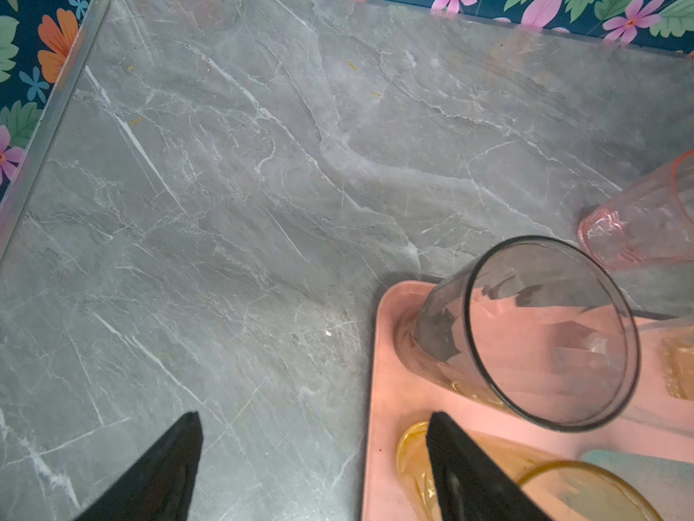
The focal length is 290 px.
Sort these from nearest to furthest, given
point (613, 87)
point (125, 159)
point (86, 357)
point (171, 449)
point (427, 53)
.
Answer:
1. point (171, 449)
2. point (86, 357)
3. point (125, 159)
4. point (427, 53)
5. point (613, 87)

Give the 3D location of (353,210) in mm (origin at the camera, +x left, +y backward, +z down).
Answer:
(-5, -305, -48)

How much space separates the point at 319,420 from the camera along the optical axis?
246mm

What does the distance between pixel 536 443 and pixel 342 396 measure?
173mm

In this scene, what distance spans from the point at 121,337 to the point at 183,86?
0.258 meters

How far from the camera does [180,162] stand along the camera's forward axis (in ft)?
0.943

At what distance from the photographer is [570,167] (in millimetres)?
364

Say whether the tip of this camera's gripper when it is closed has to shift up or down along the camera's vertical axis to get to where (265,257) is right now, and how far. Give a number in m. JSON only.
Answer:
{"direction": "up", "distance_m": 0.054}

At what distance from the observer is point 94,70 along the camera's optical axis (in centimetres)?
29.9

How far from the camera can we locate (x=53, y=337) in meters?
0.225

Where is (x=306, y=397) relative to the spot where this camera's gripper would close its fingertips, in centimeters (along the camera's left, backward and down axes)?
(2.6, -15.6, 5.9)

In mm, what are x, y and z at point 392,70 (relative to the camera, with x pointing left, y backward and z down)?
(-53, -364, -216)

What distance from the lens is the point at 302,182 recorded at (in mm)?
304

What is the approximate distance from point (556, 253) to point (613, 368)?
5.5 centimetres

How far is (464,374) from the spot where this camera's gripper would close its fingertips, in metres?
0.085

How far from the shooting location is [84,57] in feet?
0.994

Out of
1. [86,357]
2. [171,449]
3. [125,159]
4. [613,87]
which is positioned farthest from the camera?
[613,87]

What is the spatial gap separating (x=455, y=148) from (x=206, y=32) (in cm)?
32.1

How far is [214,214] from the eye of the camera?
27.9 centimetres

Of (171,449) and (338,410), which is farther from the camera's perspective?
(338,410)

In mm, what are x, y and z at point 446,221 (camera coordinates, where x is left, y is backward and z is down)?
(-103, -319, -38)

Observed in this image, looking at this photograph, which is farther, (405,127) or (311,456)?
(405,127)

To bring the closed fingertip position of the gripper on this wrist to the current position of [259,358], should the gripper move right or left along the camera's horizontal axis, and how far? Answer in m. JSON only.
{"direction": "left", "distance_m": 0.068}

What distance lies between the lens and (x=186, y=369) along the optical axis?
0.238 meters

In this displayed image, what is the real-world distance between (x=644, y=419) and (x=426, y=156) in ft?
1.007

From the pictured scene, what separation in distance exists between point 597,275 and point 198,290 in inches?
10.99

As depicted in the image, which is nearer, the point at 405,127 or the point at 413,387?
the point at 413,387
